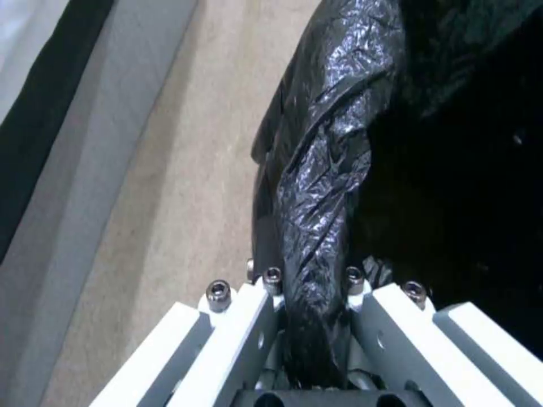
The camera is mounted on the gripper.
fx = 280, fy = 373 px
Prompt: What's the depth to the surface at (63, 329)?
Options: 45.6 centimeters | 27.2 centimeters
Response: 45.6 centimeters

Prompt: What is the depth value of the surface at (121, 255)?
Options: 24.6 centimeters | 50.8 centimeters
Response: 50.8 centimeters

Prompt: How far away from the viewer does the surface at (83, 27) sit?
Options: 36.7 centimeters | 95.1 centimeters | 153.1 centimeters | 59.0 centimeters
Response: 36.7 centimeters

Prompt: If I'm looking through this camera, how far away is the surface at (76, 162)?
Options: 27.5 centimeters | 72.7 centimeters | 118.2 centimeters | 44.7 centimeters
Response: 44.7 centimeters

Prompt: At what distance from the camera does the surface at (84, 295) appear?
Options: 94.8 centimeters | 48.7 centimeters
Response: 48.7 centimeters

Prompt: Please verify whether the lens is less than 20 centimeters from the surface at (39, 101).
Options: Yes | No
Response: No

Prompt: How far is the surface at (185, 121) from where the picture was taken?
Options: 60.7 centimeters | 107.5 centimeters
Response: 60.7 centimeters

